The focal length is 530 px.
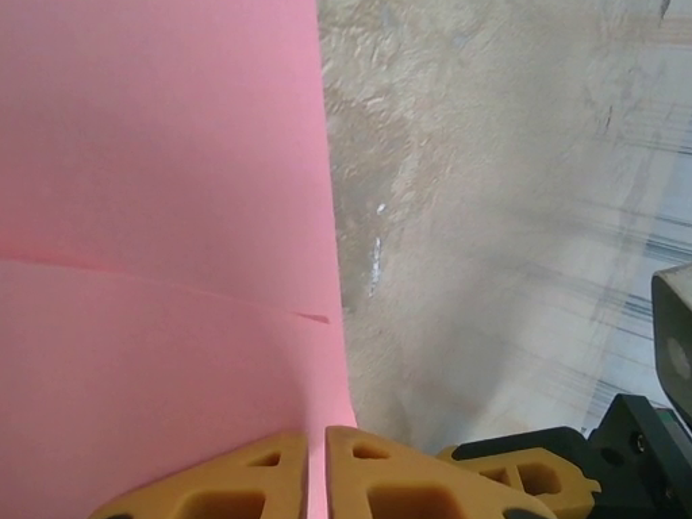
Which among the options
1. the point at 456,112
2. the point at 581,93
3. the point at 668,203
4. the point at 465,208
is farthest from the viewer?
the point at 668,203

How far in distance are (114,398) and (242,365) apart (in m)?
0.020

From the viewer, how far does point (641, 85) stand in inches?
10.90

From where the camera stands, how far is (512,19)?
0.123 m

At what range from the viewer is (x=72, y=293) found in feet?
0.172

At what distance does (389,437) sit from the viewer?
0.463 ft

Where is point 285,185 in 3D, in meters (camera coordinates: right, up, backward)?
(-0.009, 0.011, -0.075)

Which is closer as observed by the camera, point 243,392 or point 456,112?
point 243,392

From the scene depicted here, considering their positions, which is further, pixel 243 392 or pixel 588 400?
pixel 588 400

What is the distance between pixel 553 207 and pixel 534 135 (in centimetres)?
5.4

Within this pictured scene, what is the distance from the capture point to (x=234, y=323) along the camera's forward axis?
0.240 feet

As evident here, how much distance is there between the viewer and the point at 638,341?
0.629 m

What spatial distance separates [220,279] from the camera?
69 mm

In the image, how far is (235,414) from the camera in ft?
0.256

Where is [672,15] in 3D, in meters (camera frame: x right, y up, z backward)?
(0.171, 0.128, -0.286)

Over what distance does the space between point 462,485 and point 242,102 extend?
0.057 metres

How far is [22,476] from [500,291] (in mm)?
157

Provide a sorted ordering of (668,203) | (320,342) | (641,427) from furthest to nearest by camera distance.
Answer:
1. (668,203)
2. (641,427)
3. (320,342)

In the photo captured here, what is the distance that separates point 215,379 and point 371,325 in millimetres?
46

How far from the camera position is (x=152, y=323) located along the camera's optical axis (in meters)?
0.062

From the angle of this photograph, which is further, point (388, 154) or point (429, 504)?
point (388, 154)

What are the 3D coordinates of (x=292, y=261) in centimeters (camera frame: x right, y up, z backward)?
(-0.8, 0.0, -8.1)

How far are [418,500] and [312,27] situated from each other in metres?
0.066
